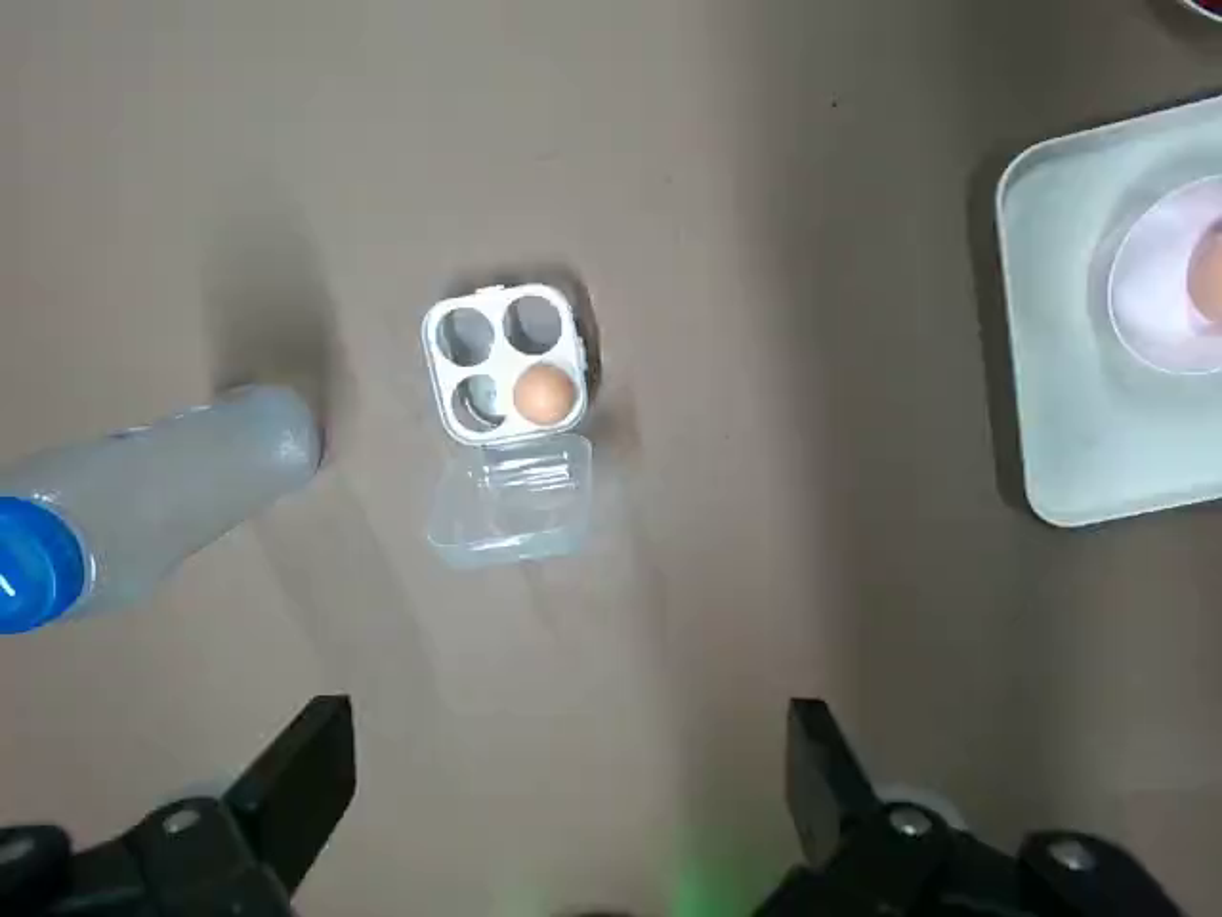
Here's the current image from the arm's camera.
Euclidean the tray @ (1121, 438)–the brown egg @ (545, 392):
41 centimetres
breadth of the brown egg @ (545, 392):
4 centimetres
